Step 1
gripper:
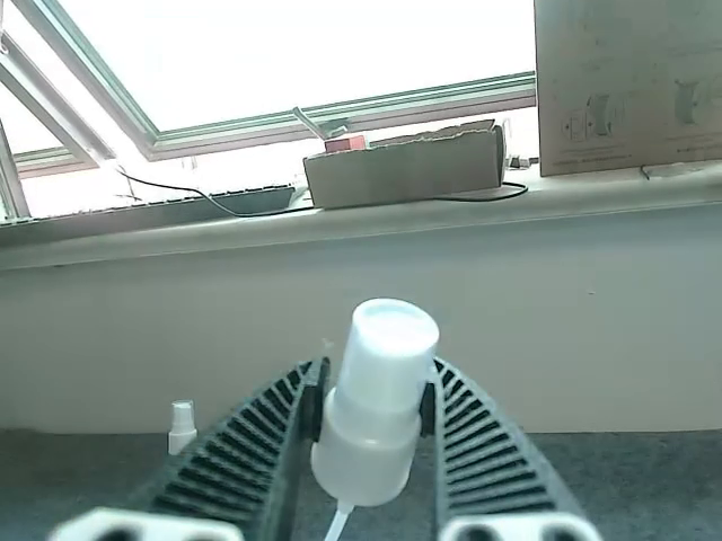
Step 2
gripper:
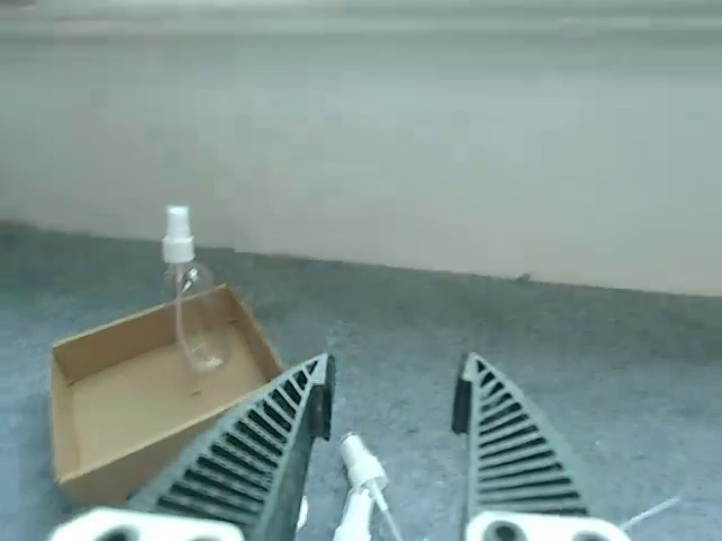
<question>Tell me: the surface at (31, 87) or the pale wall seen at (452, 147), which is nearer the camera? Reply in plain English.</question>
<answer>The pale wall seen at (452, 147) is nearer the lens.</answer>
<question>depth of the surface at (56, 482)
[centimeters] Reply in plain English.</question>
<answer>It's 36.3 centimeters away.</answer>
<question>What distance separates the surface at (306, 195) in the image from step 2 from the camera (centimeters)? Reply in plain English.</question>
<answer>Its depth is about 54.3 centimeters.</answer>
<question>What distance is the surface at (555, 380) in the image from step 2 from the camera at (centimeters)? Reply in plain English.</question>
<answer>I'd say 40.8 centimeters.</answer>
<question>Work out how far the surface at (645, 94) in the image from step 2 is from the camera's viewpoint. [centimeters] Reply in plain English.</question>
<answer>That's 40.4 centimeters.</answer>
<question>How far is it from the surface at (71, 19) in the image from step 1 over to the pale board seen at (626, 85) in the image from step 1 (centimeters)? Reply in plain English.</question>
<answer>They're about 71.5 centimeters apart.</answer>
